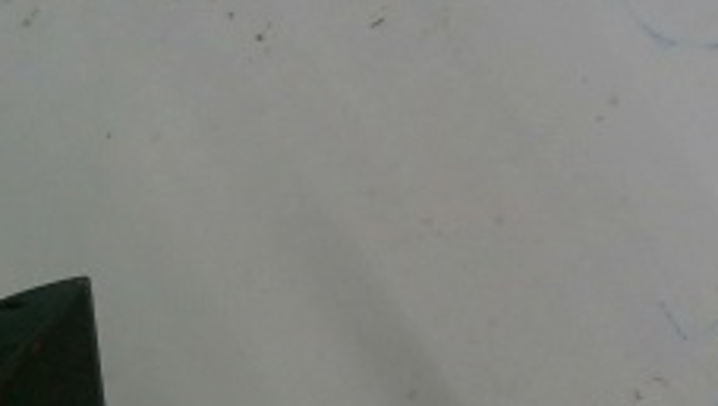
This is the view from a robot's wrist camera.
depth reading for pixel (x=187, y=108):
0.239 m.
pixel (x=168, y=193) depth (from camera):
0.233 m.
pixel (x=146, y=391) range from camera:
0.220 m.
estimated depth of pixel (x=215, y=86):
0.241 m.
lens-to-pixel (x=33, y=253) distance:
0.229 m.
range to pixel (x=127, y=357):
0.222 m.
